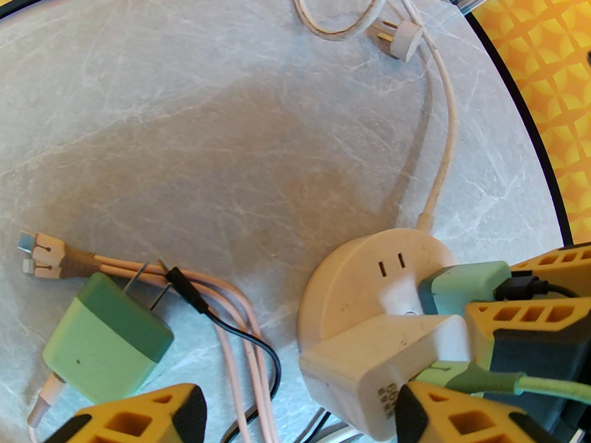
**Question:** With x increasing to the right across the image, is the x-coordinate of the white charger block located at (386, 361) greater than that of the loose green charger located at (106, 337)?
**Answer:** Yes.

**Question:** Trimming the image from the bottom edge upward, which of the loose green charger located at (106, 337) or the socket located at (361, 266) stays visible longer?
**Answer:** The socket.

**Question:** If someone at the camera is told to take the rightmost of the two, which do they pick, the loose green charger located at (106, 337) or the white charger block located at (386, 361)?
**Answer:** The white charger block.

